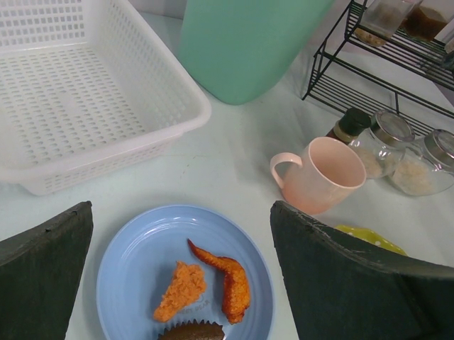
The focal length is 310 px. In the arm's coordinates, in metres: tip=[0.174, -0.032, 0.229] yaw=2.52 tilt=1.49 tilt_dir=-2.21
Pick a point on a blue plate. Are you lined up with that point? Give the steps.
Blue plate: pixel (147, 247)
Going straight down, the gripper lands at: (135, 305)
Gap right in the image ≈ 0.009 m
Gap up in the image ≈ 0.067 m
Image right, in the arm's axes = (cos(yaw), sin(yaw)) = (cos(2.52), sin(2.52)) = (-0.813, 0.582)
Image up, in the arm's axes = (-sin(yaw), cos(yaw)) = (-0.582, -0.813)
Move = gap right * image right + gap up * image up = 0.009 * (-0.813, 0.582) + 0.067 * (-0.582, -0.813) = (-0.046, -0.049) m
New position = tip + move = (0.174, -0.032) + (-0.046, -0.049) = (0.128, -0.081) m
Distance to move = sqrt((-0.046)^2 + (-0.049)^2) = 0.067 m
Lined up (within 0.02 m)? 0.067 >= 0.02, so no
